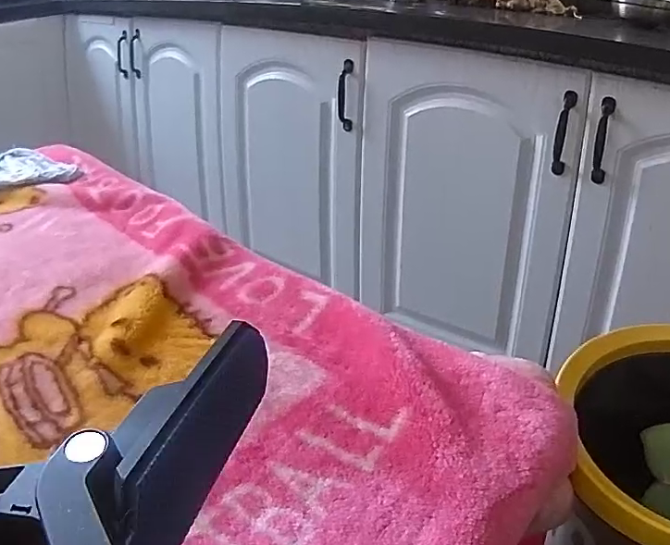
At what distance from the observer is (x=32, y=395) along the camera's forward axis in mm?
341

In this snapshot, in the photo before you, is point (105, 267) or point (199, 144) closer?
point (105, 267)

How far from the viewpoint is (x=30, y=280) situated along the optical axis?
0.460m

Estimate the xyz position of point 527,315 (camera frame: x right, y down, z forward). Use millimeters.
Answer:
(319, 76, 922)

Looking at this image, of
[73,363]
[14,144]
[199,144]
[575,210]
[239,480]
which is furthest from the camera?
[14,144]

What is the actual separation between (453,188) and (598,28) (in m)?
0.365

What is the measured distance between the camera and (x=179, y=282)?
460 millimetres

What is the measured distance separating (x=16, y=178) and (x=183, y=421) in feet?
2.266

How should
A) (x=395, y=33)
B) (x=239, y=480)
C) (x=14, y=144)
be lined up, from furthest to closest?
(x=14, y=144)
(x=395, y=33)
(x=239, y=480)

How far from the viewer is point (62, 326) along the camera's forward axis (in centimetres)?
40.9

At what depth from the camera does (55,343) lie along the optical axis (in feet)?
1.281

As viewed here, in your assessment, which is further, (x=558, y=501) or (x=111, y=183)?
(x=111, y=183)

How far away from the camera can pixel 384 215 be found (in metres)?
1.026

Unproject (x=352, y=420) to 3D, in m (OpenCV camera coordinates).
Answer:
(0.007, 0.089, 0.338)

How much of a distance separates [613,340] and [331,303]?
24.7 cm

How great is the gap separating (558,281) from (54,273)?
71.8 centimetres

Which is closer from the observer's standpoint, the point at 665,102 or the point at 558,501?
the point at 558,501

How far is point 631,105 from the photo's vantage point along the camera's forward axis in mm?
666

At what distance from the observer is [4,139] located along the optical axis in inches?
61.15

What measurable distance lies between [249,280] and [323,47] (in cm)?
63.1

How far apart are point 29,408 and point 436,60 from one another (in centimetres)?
74.8

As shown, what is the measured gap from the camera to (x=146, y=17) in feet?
4.209

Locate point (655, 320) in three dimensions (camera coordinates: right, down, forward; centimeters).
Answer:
(48.2, 8.8, 77.4)
